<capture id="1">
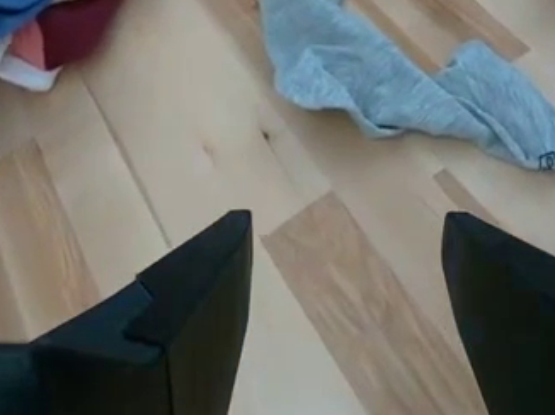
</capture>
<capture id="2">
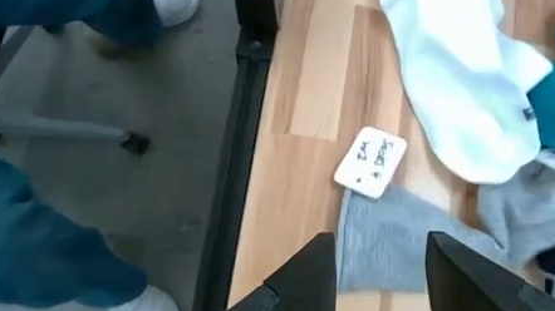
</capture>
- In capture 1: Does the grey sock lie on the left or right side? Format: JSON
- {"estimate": "right"}
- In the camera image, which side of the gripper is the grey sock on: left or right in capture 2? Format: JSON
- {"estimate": "right"}
